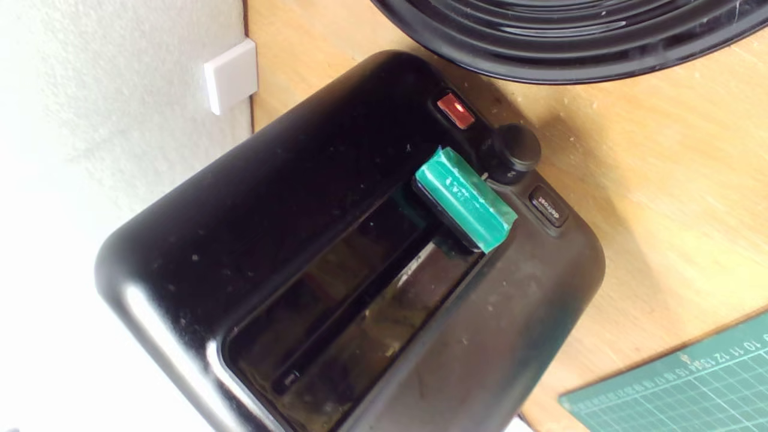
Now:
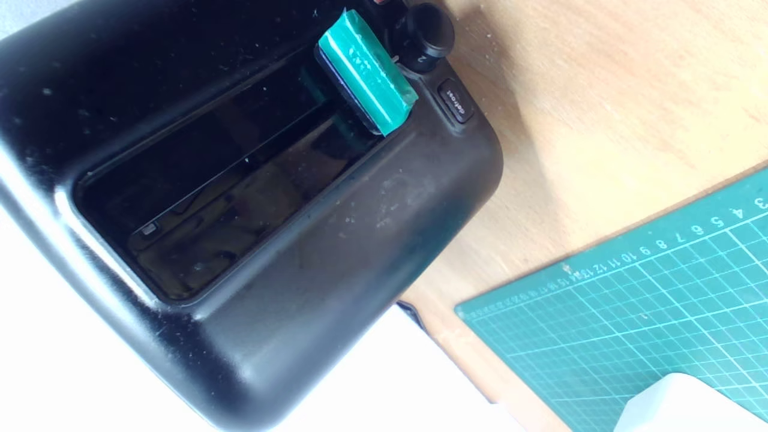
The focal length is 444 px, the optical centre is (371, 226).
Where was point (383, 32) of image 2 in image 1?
[470, 154]
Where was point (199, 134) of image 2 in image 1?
[321, 276]
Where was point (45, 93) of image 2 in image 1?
[194, 259]
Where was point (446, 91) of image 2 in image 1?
[538, 198]
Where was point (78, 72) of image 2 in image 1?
[219, 236]
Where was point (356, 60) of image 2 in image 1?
[453, 188]
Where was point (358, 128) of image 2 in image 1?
[458, 247]
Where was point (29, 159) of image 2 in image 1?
[183, 321]
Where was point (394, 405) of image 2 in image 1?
out of view
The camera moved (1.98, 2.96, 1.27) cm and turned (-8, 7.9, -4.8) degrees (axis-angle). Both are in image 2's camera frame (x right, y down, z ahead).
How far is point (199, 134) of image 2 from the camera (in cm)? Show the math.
In image 1: (321, 276)
Lens distortion: small
Corrected for the turn = (321, 276) rotated by (8, -7.9, 4.8) degrees = (257, 207)
Shift in y = 207 − 134 = 73 px
Pixels from centre = 207 − 226 = -19 px
Depth = (focal length × move down − pixels from centre × move ahead) / shift = (444 × 2.96 − (-19) × 1.27) / 73 = (1314.24 − (-24.13)) / 73 = 1338.37 / 73 = 18.3 cm
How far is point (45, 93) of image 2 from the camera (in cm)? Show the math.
In image 1: (194, 259)
Lens distortion: small
Corrected for the turn = (194, 259) rotated by (8, -7.9, 4.8) degrees = (118, 178)
Shift in y = 178 − 93 = 85 px
Pixels from centre = 178 − 226 = -48 px
Depth = (focal length × move down − pixels from centre × move ahead) / shift = (444 × 2.96 − (-48) × 1.27) / 85 = (1314.24 − (-60.96)) / 85 = 1375.2 / 85 = 16.2 cm
